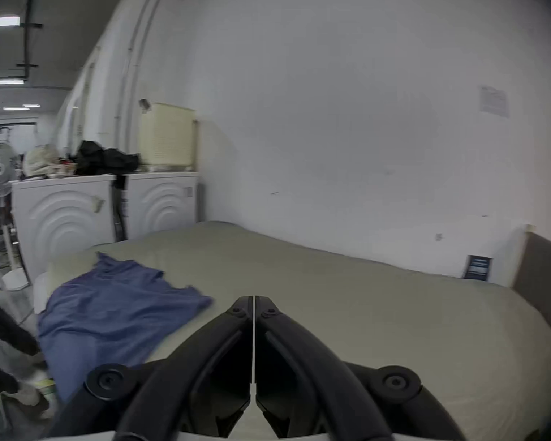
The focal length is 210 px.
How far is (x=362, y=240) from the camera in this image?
1084 mm

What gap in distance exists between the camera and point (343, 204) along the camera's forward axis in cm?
110.4

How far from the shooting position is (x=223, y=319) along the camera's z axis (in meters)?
0.085

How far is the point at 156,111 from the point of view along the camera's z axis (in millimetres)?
1106

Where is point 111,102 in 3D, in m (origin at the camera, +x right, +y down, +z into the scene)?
(-1.518, -1.099, 1.280)

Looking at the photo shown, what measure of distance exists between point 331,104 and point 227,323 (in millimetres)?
1225

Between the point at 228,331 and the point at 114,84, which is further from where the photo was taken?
the point at 114,84

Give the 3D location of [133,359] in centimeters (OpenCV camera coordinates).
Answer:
(-29.6, 31.1, 30.6)

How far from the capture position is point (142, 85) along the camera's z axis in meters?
1.487

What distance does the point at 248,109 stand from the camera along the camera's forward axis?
4.180 ft

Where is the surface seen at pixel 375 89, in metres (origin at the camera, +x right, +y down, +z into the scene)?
(0.569, -0.698, 0.893)

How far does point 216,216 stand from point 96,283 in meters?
1.104

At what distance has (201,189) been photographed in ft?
5.269

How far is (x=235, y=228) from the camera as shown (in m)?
1.338

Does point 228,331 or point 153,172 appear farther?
point 153,172

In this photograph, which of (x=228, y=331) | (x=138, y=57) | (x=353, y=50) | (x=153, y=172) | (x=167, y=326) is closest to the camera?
(x=228, y=331)

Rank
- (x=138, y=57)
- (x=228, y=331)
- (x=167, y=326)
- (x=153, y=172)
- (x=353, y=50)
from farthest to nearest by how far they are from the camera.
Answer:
(x=138, y=57) > (x=153, y=172) > (x=353, y=50) > (x=167, y=326) > (x=228, y=331)

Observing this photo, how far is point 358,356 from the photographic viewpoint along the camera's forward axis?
1.340 ft

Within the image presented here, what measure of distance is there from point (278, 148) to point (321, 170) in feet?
1.016

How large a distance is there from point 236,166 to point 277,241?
0.613m

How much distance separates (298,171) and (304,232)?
36.5cm

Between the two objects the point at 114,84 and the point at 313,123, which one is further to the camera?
the point at 114,84

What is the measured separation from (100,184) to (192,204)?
2.290 ft
